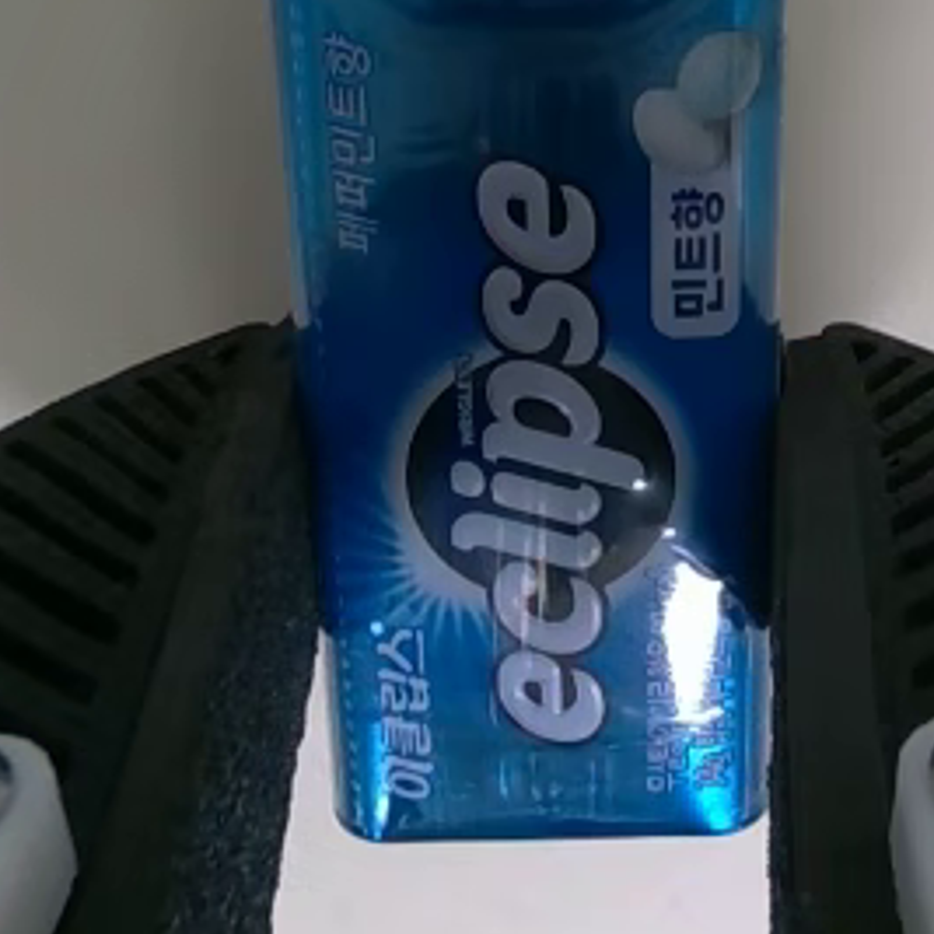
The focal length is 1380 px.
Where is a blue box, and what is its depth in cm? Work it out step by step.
Location: (533, 127)
Edge pixels: (302, 392), (774, 388)
Apparent size = √((774 − 302)² + (392 − 388)²) = 472 px
Physical size ≈ 3.7 cm
Depth = focal length × physical size / apparent size = 1380 × 3.7 / 472 = 10.8 cm
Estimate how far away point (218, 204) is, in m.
0.13
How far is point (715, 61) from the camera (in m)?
0.10
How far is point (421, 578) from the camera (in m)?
0.11
